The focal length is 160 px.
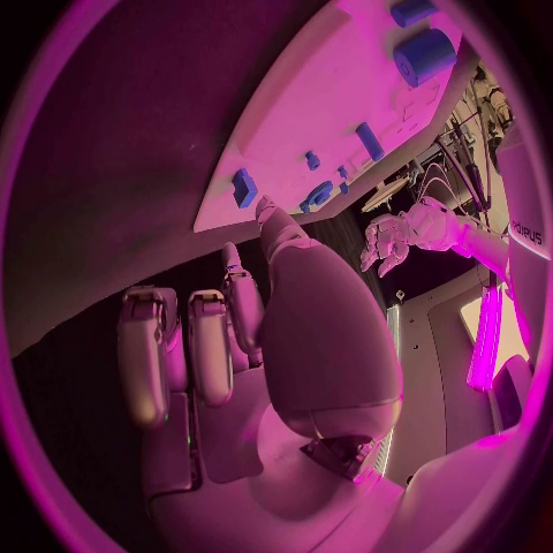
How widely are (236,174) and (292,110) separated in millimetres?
72

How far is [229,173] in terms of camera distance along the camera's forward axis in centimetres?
13.0

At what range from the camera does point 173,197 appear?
11.8 cm

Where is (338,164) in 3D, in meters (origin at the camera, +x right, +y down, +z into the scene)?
(0.109, -0.147, 0.217)

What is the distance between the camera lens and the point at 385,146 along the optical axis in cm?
22.3

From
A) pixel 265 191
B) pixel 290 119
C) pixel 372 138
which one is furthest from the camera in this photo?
pixel 265 191

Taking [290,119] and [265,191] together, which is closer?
[290,119]

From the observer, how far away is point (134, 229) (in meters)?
0.11

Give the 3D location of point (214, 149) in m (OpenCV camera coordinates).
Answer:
(-0.044, -0.079, 0.101)

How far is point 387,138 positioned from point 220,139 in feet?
0.96

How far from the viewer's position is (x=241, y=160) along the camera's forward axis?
0.399ft

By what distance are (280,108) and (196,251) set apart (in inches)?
9.37

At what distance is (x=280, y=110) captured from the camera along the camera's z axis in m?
0.08

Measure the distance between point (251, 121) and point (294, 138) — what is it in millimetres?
45

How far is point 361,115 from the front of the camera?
0.363 ft

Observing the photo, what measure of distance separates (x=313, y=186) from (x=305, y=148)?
0.14m

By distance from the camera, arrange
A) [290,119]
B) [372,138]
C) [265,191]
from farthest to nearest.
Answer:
[265,191] → [372,138] → [290,119]

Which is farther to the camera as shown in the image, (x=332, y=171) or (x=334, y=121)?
(x=332, y=171)

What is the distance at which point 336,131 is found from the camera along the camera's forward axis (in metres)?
0.13

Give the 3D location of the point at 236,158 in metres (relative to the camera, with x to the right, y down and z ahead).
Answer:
(-0.030, -0.080, 0.117)

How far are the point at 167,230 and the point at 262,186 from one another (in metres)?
0.12

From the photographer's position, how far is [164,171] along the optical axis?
0.290 feet

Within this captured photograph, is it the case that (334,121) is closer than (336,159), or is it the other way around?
(334,121)
